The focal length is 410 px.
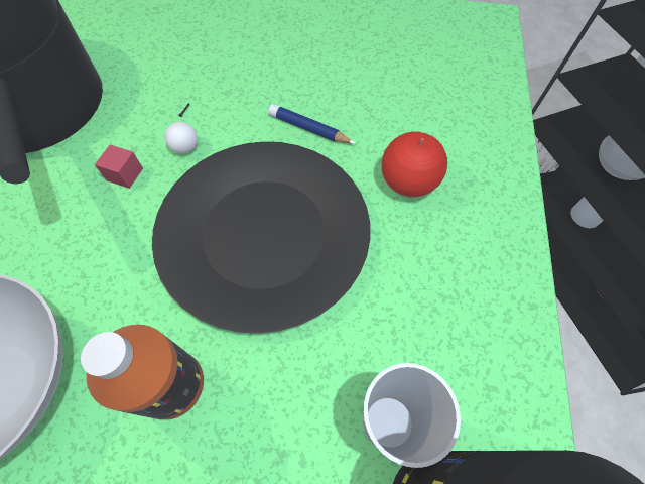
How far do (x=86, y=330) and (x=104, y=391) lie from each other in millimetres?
166

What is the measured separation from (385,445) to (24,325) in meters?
0.38

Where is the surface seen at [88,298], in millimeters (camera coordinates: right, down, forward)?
(-257, 63, 454)

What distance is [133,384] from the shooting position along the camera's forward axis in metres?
0.30

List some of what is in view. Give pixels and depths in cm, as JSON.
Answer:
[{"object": "bottle", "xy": [141, 373], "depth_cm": 30.3}, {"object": "ball", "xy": [180, 137], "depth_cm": 51.4}, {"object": "marker", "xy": [307, 124], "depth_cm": 55.2}, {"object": "plate", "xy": [261, 237], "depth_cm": 48.6}]

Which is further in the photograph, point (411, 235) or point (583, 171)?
point (583, 171)

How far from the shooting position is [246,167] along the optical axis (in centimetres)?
52.4

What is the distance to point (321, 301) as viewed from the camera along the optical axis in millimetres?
438

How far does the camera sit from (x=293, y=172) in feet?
1.71

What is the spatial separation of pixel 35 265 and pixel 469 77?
627 millimetres

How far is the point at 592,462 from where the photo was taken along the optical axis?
0.17 meters

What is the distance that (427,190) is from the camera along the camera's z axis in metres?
0.48

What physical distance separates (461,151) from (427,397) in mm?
339

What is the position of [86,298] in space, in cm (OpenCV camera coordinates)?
(-26.0, 6.3, 45.4)

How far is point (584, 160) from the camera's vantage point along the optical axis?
120.9 cm

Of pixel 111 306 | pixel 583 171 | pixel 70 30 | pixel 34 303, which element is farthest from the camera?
pixel 583 171

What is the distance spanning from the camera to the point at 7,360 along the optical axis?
0.42 metres

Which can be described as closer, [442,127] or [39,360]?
[39,360]
